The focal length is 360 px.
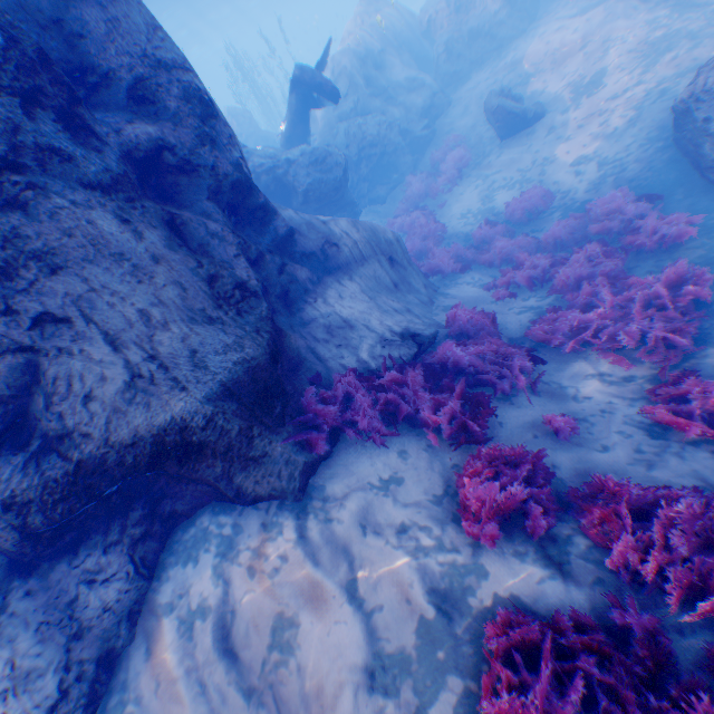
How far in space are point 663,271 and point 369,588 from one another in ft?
21.8

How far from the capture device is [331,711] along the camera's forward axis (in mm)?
3008

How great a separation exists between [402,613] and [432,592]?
0.34 meters

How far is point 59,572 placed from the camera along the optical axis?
4.05 metres

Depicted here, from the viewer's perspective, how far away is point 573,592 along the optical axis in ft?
10.3

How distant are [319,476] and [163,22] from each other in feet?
147

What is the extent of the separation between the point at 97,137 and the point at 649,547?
6962mm

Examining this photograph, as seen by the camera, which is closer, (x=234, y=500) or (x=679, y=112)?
(x=234, y=500)

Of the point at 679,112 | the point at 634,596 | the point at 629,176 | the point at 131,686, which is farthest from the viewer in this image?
the point at 629,176

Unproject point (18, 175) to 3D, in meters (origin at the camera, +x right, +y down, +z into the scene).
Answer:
(-3.23, -1.73, 3.40)

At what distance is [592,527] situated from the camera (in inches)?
141

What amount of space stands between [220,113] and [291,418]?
501cm

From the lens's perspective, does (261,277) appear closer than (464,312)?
Yes

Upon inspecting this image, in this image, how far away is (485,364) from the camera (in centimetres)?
575

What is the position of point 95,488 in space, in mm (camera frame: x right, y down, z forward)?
(-2840, 1423, 3875)

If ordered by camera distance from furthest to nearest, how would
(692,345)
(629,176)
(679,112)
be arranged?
(629,176) → (679,112) → (692,345)

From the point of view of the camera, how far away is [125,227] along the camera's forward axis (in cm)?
390

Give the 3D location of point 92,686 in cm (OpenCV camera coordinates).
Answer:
(-276, 344, 372)

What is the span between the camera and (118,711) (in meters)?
3.64

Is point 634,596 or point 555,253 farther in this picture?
point 555,253

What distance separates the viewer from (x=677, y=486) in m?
3.74

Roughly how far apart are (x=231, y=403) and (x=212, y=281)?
5.28 ft

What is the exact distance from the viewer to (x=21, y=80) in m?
3.45
